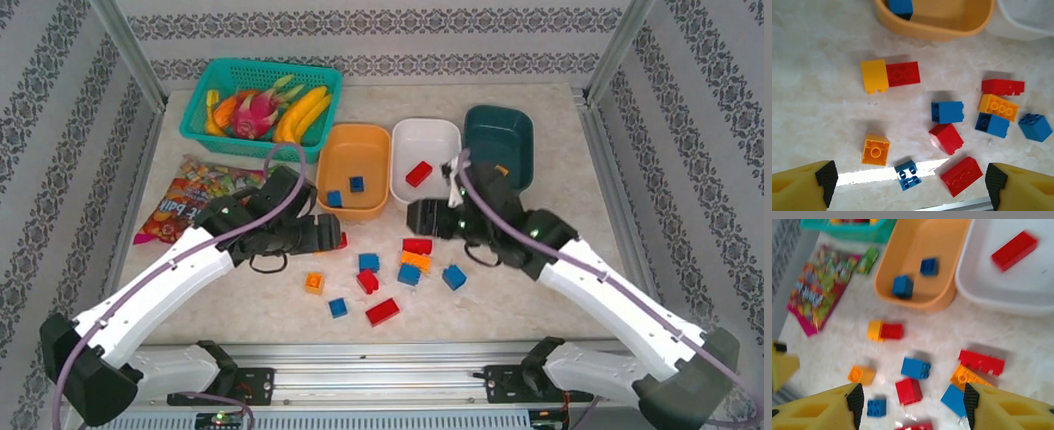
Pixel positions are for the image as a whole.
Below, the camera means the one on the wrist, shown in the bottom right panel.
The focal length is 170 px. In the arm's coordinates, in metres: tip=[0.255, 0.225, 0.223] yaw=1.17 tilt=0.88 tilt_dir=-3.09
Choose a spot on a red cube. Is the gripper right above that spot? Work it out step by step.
Red cube: at (909, 392)
Going straight down, the gripper lands at: (976, 385)
Gap right in the picture ≈ -0.105 m
Gap up in the picture ≈ -0.010 m
Picture right, in the arm's axes = (cos(yaw), sin(yaw)) = (cos(1.17), sin(1.17)) = (0.390, 0.921)
Picture up, in the arm's axes = (-sin(yaw), cos(yaw)) = (-0.921, 0.390)
Move = gap right × picture right + gap up × picture up = -0.105 × (0.390, 0.921) + (-0.010) × (-0.921, 0.390) = (-0.032, -0.101) m
Goal = tip + move = (0.255, 0.225) + (-0.032, -0.101) = (0.223, 0.124) m
Length of the move = √((-0.032)² + (-0.101)²) = 0.106 m
Lined up (within 0.02 m)? 0.106 ≥ 0.02, so no
